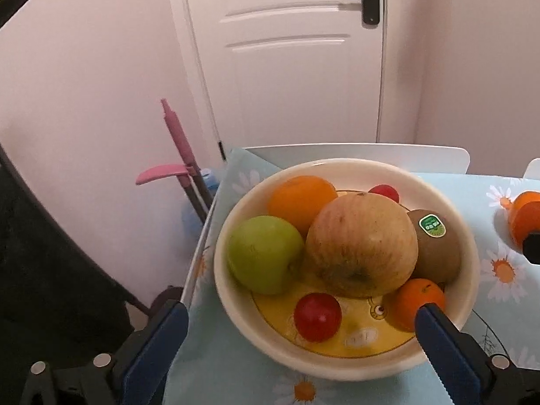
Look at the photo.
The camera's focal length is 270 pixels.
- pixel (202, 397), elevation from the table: 0 in.
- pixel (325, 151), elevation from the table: 1 in.
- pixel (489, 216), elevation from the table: 0 in.
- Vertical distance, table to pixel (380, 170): 1 in.
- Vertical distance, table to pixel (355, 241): 3 in.
